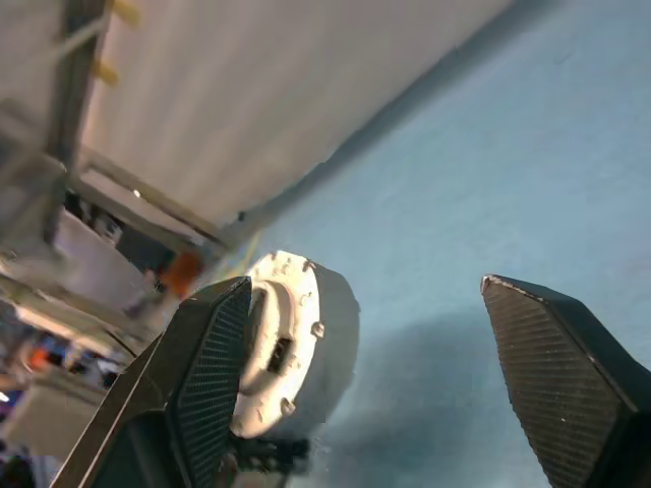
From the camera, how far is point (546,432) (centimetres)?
7.4
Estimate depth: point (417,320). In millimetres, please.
278
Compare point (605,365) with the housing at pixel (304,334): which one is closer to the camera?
point (605,365)
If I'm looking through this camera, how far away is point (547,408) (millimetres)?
74
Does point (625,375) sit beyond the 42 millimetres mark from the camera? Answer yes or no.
Yes.
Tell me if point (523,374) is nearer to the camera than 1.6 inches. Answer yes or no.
No.
